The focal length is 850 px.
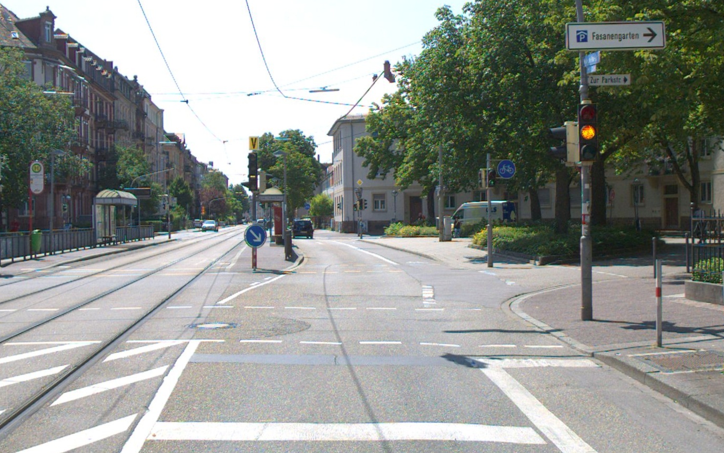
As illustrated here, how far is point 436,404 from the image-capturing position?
7.04 metres

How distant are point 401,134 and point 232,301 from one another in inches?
2217

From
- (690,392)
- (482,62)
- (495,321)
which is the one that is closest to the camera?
(690,392)

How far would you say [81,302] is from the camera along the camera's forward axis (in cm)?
1666

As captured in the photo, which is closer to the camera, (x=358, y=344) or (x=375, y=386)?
(x=375, y=386)

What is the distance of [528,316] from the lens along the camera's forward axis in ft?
46.0

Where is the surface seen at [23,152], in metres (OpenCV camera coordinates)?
(-22.49, -4.68, 56.20)

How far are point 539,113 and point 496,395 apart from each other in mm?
23551

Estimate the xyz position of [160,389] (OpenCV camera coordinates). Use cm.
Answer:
(-181, 139, 765)

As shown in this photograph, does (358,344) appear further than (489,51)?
No

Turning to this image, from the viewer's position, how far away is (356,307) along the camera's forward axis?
15.3 m

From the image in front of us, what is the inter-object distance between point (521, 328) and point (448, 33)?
22617 millimetres

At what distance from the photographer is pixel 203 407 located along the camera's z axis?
6.90 meters

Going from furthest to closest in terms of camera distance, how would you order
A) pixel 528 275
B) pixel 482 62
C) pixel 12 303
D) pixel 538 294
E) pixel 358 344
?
1. pixel 482 62
2. pixel 528 275
3. pixel 538 294
4. pixel 12 303
5. pixel 358 344

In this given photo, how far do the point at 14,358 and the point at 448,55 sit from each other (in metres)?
25.2

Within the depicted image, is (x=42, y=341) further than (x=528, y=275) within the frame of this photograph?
No

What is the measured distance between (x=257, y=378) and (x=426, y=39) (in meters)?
27.0

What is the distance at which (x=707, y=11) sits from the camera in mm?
20507

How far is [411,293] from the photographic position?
18.7 meters

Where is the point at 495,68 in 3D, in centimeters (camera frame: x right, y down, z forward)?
(476, -541, 3032)

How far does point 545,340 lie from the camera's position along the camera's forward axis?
37.5 ft

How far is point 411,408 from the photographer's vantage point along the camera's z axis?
23.2ft

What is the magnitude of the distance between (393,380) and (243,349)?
2.61 m
